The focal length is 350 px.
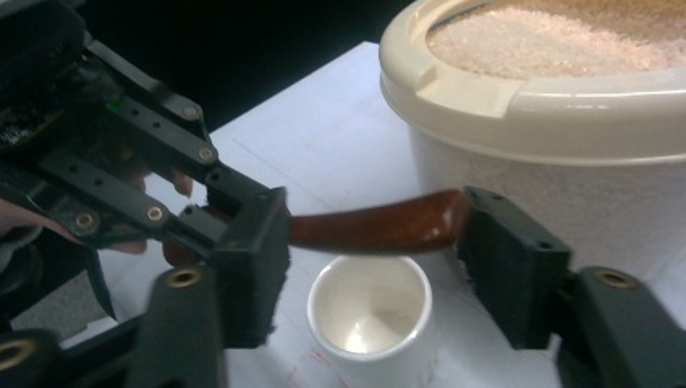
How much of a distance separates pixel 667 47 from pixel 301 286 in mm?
265

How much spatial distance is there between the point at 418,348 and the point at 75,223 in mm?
152

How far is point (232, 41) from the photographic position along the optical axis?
1.028 m

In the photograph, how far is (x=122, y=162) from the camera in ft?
0.545

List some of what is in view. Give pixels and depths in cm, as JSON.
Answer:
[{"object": "cup", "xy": [371, 316], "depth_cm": 23.0}]

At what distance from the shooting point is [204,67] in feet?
3.344

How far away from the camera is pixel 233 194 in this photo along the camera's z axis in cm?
14.5

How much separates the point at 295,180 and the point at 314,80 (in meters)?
0.233

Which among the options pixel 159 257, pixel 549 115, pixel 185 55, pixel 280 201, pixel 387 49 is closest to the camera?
pixel 280 201

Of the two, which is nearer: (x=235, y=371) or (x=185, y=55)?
(x=235, y=371)

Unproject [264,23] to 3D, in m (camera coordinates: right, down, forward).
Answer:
(-0.233, -0.518, 1.057)

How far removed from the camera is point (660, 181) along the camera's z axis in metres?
0.134

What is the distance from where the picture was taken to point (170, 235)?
0.437 ft

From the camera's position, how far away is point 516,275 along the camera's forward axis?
2.93 inches

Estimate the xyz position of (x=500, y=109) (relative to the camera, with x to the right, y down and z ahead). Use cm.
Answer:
(5.9, -3.2, 12.9)

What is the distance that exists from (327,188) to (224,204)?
0.208 metres

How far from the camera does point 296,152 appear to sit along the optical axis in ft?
1.350

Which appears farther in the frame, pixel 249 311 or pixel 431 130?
pixel 431 130
